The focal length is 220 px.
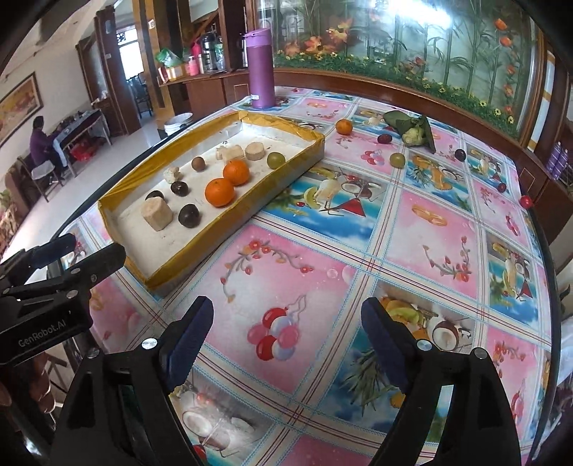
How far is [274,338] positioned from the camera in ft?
0.52

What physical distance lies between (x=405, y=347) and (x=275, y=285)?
0.441ft

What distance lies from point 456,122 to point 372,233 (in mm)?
1198

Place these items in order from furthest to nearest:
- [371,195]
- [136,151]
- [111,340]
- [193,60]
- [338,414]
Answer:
[136,151] > [193,60] > [371,195] > [111,340] > [338,414]

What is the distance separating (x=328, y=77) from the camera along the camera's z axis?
40.00 inches

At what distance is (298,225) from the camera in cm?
23.3

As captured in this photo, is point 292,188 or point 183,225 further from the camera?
point 292,188

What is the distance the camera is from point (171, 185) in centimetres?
26.8

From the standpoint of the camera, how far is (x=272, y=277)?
19.5 cm

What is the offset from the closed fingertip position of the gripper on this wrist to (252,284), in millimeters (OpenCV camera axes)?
(-30, 3, 62)

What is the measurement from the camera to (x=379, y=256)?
0.20m

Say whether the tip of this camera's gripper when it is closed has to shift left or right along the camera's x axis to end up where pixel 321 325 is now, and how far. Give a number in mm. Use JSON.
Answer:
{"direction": "right", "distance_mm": 28}

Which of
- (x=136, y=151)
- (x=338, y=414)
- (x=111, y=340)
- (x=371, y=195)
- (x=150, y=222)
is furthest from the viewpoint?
(x=136, y=151)

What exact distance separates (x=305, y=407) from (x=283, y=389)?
21 millimetres

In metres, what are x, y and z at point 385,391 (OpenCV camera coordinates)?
(0.076, 0.115, 0.125)

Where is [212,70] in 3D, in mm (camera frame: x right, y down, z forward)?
(-576, -1351, 1305)

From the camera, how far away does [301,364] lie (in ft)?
0.48

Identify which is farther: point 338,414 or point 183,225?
point 183,225

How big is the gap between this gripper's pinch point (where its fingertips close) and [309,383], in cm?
7.0

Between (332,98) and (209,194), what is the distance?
46.5 cm

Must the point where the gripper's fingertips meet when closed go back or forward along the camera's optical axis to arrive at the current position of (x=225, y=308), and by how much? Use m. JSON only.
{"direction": "forward", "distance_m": 0.047}

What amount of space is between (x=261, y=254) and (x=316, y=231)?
62mm

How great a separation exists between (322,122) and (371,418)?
48.1cm

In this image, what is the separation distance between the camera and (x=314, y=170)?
0.968ft

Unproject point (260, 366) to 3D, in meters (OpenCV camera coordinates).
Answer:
(-0.018, 0.095, 0.145)

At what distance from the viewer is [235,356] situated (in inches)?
5.89

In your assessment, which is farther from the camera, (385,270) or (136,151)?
(136,151)
